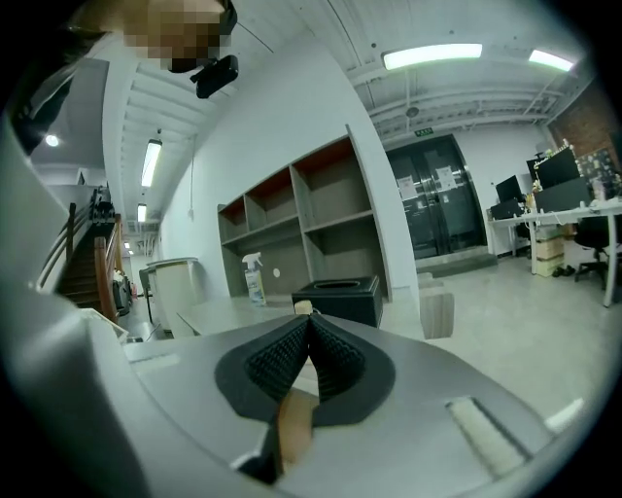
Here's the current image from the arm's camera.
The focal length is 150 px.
<question>Range to the spot at pixel x=282, y=136?
[A] 70.8 centimeters
[B] 45.0 centimeters</question>
<answer>[A]</answer>
<question>Work out how far the black tissue box at pixel x=336, y=297 is from the camera's viewpoint.
[A] 11.6 centimeters
[B] 7.1 centimeters
[C] 31.5 centimeters
[D] 19.2 centimeters</question>
<answer>[C]</answer>
<question>In the actual world, the spot at pixel x=239, y=155 is how far from the spot at pixel x=282, y=136?
[A] 124.0 centimeters
[B] 41.5 centimeters
[C] 71.8 centimeters</question>
<answer>[B]</answer>
<question>how much farther is the spot at pixel x=192, y=233 compared to the spot at pixel x=299, y=186
[A] 18.9 centimeters
[B] 86.8 centimeters
[C] 40.5 centimeters</question>
<answer>[B]</answer>
<question>How far is the spot at pixel x=302, y=292 from where the picture was taken?
[A] 5.6 centimeters
[B] 10.4 centimeters
[C] 36.8 centimeters
[D] 19.6 centimeters</question>
<answer>[C]</answer>
